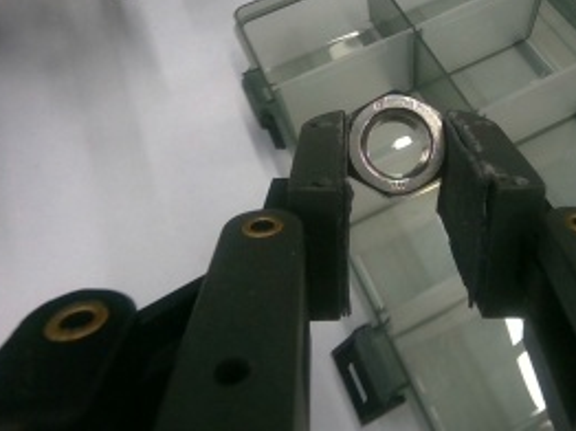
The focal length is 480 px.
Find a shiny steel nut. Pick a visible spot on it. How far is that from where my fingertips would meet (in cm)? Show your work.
Where the fingertips would meet: pixel (399, 194), depth: about 11.2 cm
Shiny steel nut: pixel (392, 113), depth: about 9.8 cm
Ahead = object depth - fingertip depth = 9.8 - 11.2 = -1.4 cm
Right of the fingertips: about -0.3 cm
Down from the fingertips: about -1.7 cm
Straight-line distance = sqrt(ahead^2 + right^2 + down^2) = sqrt((-1.4)^2 + (-0.3)^2 + (-1.7)^2) = 2.2 cm
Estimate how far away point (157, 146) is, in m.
0.231
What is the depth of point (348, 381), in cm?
16.6
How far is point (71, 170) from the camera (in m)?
0.229
